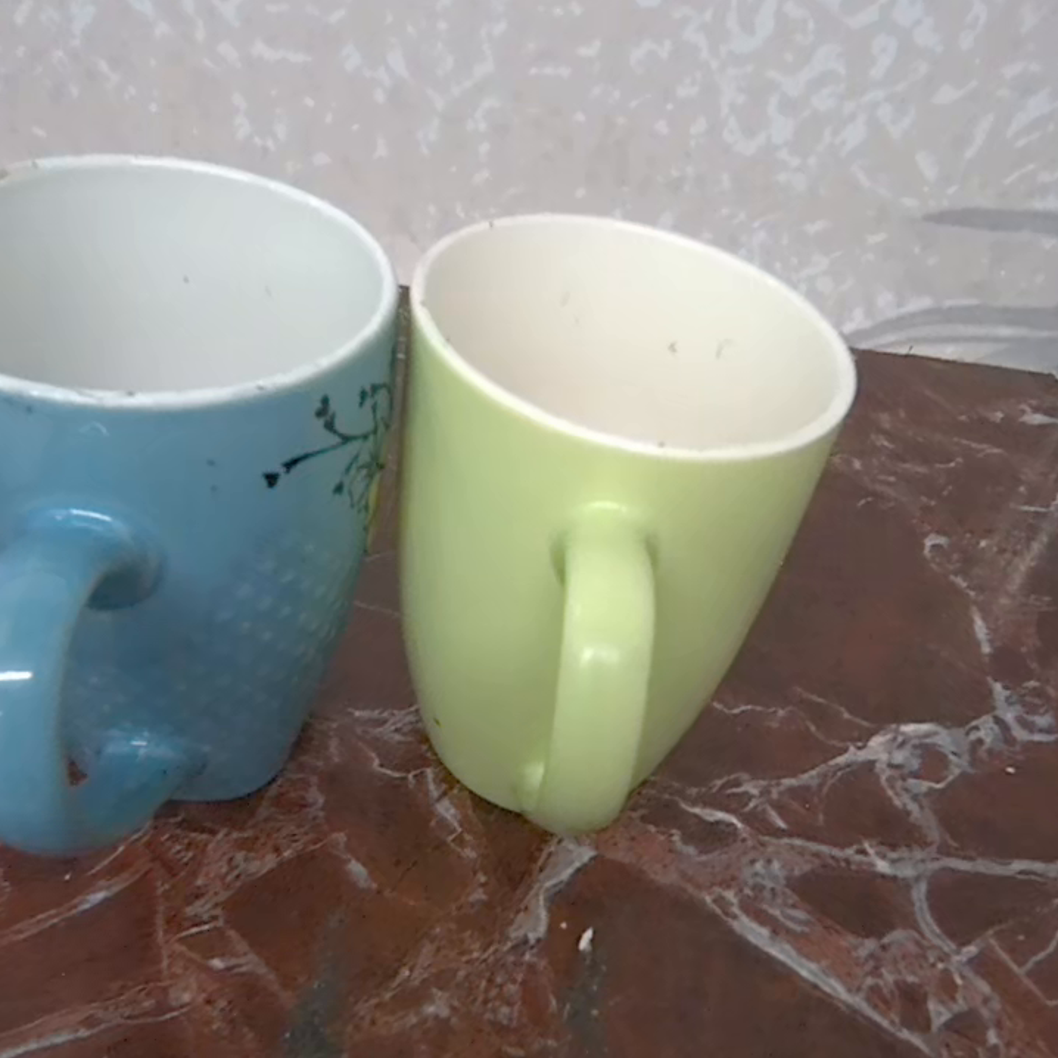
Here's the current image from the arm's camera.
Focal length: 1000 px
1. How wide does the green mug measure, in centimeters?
7.2
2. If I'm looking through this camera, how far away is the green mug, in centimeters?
15.8
